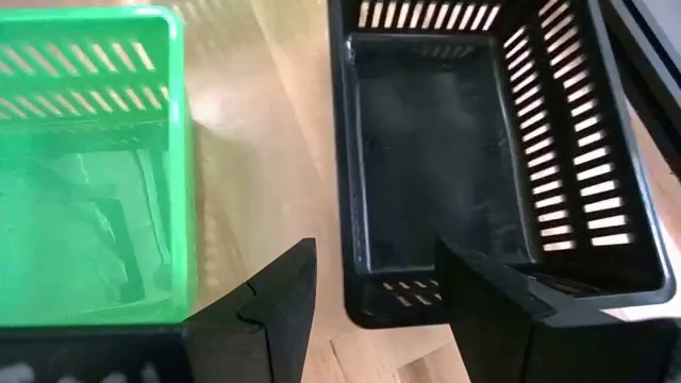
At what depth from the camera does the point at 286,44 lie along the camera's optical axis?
0.569ft

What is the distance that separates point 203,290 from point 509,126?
0.539ft

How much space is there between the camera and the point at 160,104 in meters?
0.149

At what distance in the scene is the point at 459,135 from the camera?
0.172 meters

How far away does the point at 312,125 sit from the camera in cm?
16.5

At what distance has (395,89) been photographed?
0.174 meters

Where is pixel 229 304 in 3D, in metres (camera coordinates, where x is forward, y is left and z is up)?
(0.063, 0.022, -0.021)

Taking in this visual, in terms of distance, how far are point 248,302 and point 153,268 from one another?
9.9 cm

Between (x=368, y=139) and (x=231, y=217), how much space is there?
73mm

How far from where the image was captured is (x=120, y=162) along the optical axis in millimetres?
149

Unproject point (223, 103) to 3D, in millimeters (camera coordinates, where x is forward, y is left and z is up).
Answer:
(163, 60, 42)

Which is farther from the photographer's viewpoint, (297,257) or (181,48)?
(181,48)

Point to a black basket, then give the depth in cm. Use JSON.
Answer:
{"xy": [467, 149], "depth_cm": 17.0}

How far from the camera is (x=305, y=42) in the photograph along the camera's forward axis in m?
0.175

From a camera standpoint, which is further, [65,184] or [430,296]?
[65,184]

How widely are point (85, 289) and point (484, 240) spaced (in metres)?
0.171

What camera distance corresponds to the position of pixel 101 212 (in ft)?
0.470

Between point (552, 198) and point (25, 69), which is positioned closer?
point (25, 69)
